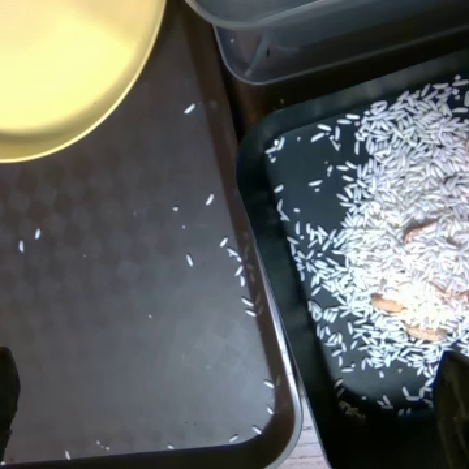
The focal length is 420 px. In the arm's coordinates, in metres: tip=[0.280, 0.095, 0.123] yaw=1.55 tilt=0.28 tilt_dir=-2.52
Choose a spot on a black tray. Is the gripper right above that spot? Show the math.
Black tray: at (394, 442)
Spot straight below the gripper: (261, 255)
Error right in the picture ≈ 0.074 m
Error up in the picture ≈ -0.103 m
Picture right, in the arm's axes = (cos(yaw), sin(yaw)) = (cos(1.55), sin(1.55)) = (0.021, 1.000)
Picture up, in the arm's axes = (-sin(yaw), cos(yaw)) = (-1.000, 0.021)
Move = error right × picture right + error up × picture up = 0.074 × (0.021, 1.000) + (-0.103) × (-1.000, 0.021) = (0.105, 0.072) m
Target = tip + move = (0.280, 0.095) + (0.105, 0.072) = (0.385, 0.167) m
Distance to move = √(0.105² + 0.072²) = 0.127 m
Lined up (within 0.02 m)? 0.127 ≥ 0.02, so no
